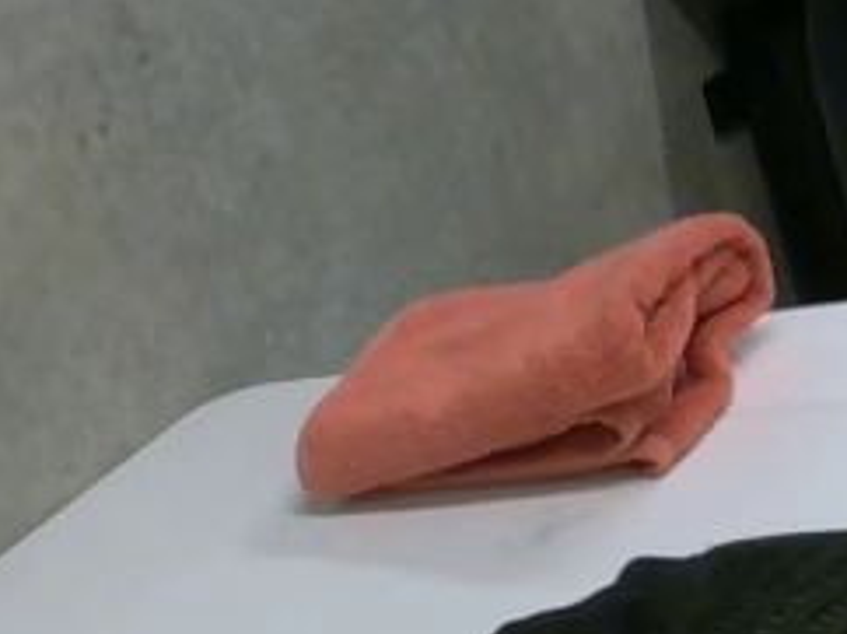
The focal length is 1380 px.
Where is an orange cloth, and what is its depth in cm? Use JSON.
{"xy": [547, 383], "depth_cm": 61.3}
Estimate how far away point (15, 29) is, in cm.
91.6
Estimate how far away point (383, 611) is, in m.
0.594
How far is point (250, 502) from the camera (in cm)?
78.1
